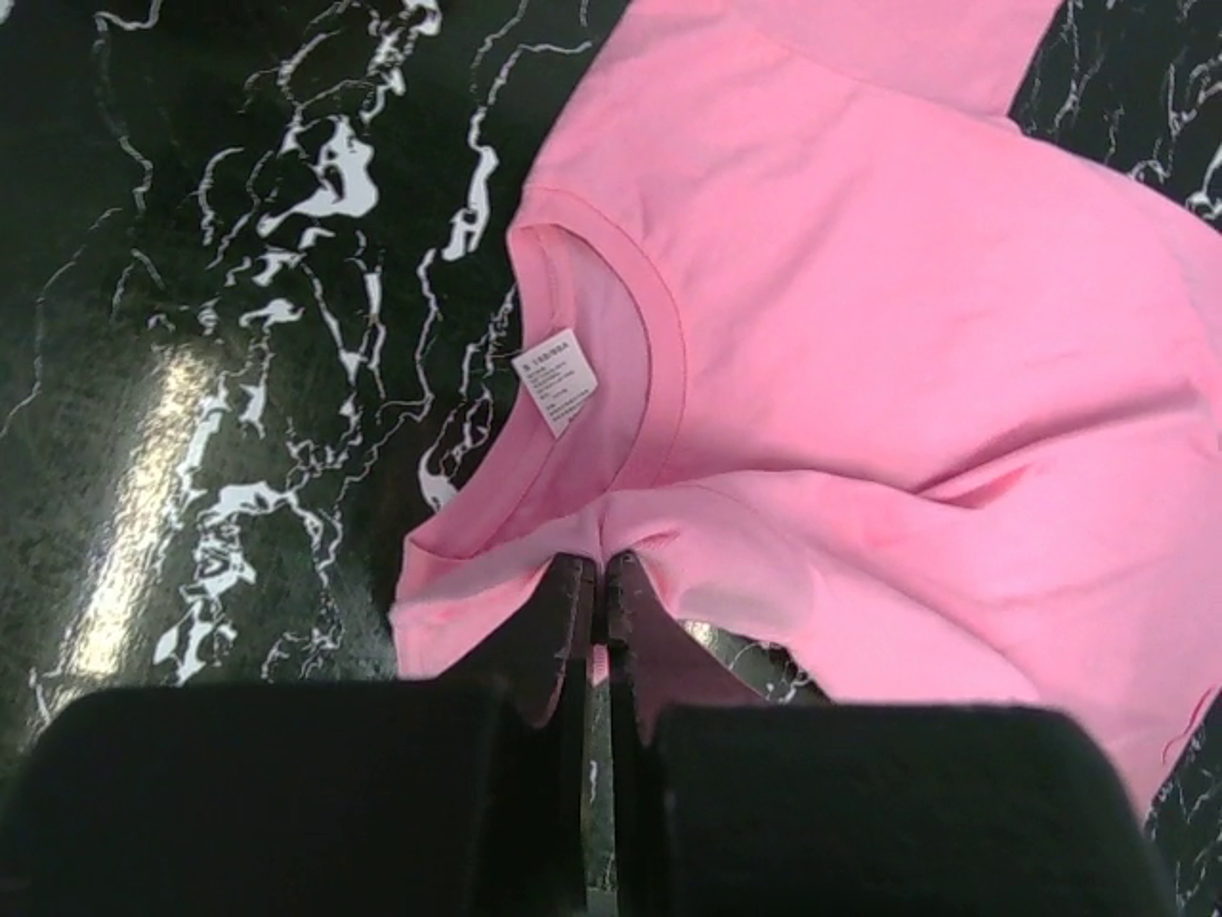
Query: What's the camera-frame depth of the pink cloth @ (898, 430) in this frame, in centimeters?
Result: around 41.4 cm
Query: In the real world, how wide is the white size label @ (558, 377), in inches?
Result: around 1.2 in
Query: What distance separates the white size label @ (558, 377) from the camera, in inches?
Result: around 13.5 in
